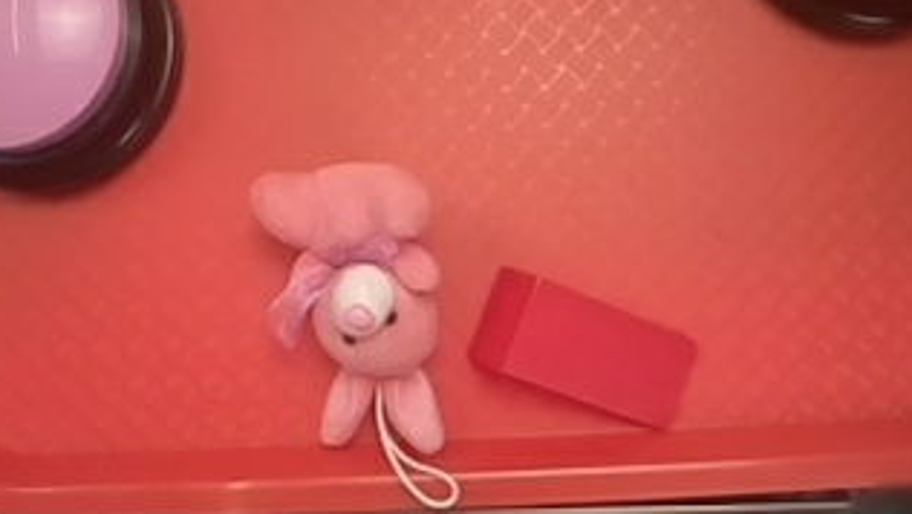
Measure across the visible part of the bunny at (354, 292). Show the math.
True size: about 7.2 cm
Edge pixels: (335, 164), (371, 407)
Size in the image = sqrt((371 - 335)^2 + (407 - 164)^2) = 246 px
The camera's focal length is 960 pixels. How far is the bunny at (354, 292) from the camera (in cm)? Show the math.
Depth = focal length * true size / size in the image = 960 * 7.2 / 246 = 28.1 cm
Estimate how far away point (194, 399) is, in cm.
28.8
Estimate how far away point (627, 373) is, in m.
0.281
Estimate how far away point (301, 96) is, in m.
0.290
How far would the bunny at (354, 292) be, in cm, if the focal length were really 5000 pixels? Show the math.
Depth = focal length * true size / size in the image = 5000 * 7.2 / 246 = 146.3 cm
